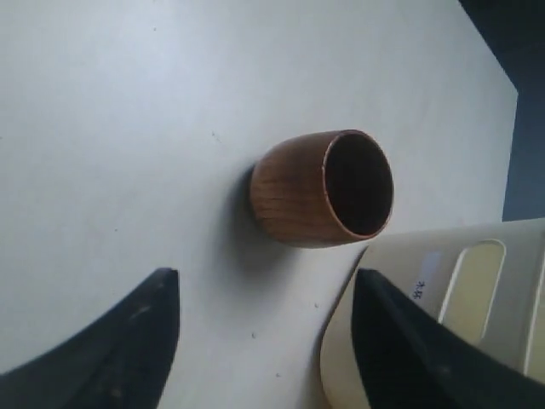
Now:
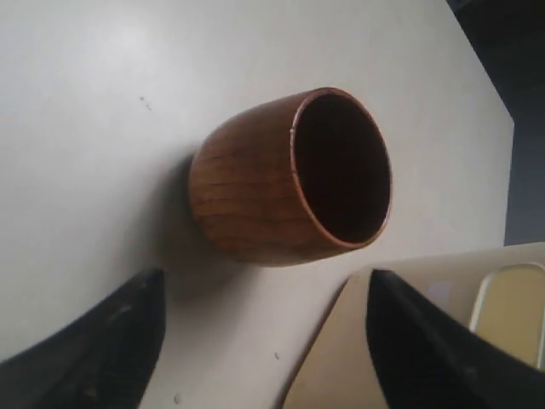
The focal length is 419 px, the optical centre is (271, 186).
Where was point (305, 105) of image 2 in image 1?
[332, 146]
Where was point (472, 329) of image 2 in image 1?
[450, 287]
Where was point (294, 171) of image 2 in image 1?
[326, 194]
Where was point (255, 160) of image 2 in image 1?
[299, 185]
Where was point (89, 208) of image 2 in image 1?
[189, 216]
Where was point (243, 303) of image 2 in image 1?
[291, 271]
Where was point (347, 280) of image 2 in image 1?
[365, 249]
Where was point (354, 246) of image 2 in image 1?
[367, 237]
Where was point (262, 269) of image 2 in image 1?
[303, 249]
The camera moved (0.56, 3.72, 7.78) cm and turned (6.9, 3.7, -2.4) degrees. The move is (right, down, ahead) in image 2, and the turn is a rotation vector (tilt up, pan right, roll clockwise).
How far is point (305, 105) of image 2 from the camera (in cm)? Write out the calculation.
Same point in image 1: (332, 146)
Lens distortion: small
Corrected for the turn = (332, 146) rotated by (-6.9, -3.7, 2.4) degrees = (305, 199)
Disparity in y = 199 - 105 = 94 px
Pixels from centre = 199 - 186 = 13 px
Depth = (focal length * move down - pixels from centre * move ahead) / disparity = (419 * 3.72 - 13 * 7.78) / 94 = (1558.68 - 101.14) / 94 = 1457.54 / 94 = 15.5 cm
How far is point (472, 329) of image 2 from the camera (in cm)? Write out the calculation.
Same point in image 1: (450, 287)
Lens distortion: small
Corrected for the turn = (450, 287) rotated by (-6.9, -3.7, 2.4) degrees = (419, 346)
Disparity in x = 419 - 472 = -53 px
Pixels from centre = 419 - 271 = 148 px
Depth = (focal length * move right - pixels from centre * move ahead) / disparity = (419 * 0.56 - 148 * 7.78) / (-53) = (234.64 - 1151.44) / (-53) = -916.8 / (-53) = 17.3 cm
